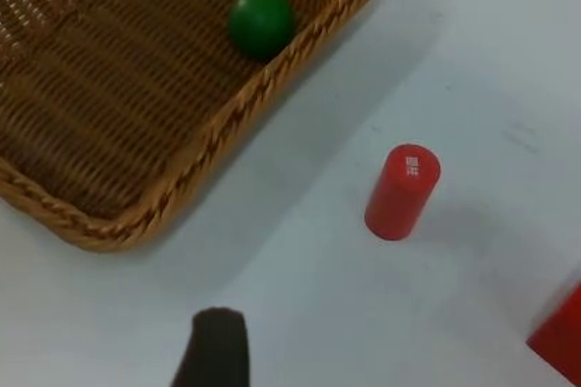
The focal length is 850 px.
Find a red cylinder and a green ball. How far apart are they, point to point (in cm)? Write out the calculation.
Red cylinder: pixel (412, 169), depth ≈ 46.1 cm
Green ball: pixel (262, 18), depth ≈ 53.5 cm
Gap in the image plane ≈ 11.7 cm
Depth gap = 53.5 - 46.1 = 7.4 cm
Total distance = √(gap in the image plane² + depth gap²) = √(11.7² + 7.4²) = 13.8 cm
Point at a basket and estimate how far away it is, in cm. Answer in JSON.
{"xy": [80, 78], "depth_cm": 55.4}
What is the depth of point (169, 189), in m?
0.456
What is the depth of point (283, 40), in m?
0.540
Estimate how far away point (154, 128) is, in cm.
53.3
